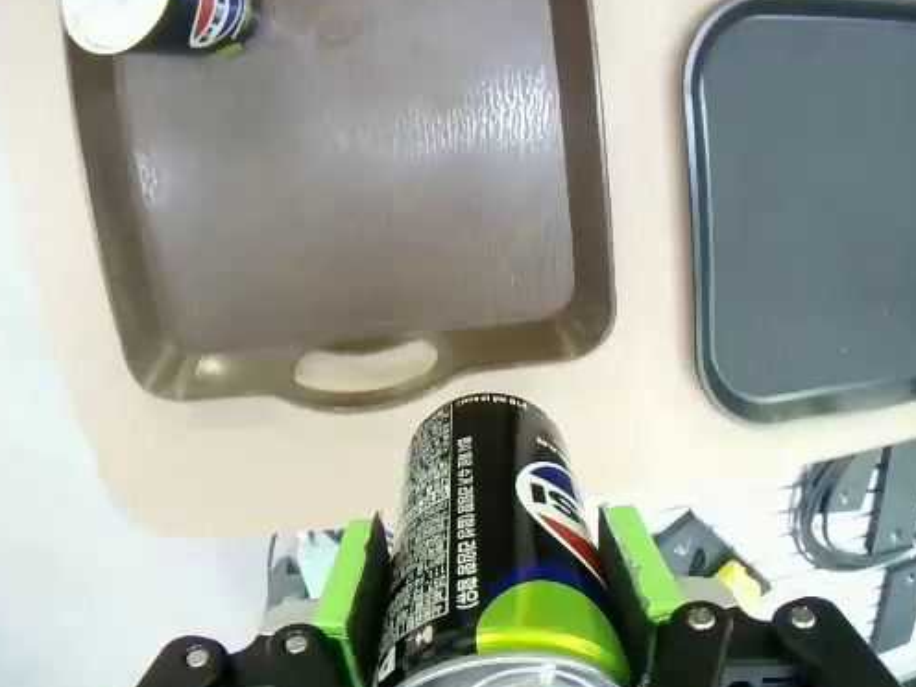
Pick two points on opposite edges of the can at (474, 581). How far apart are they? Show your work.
Real size: about 4.0 cm
Opposite edges: (391, 583), (603, 579)
Apparent size = sqrt((603 - 391)^2 + (583 - 579)^2) = 212 px
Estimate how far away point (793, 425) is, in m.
0.414
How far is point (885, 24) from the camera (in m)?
0.318
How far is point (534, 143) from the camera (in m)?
0.343
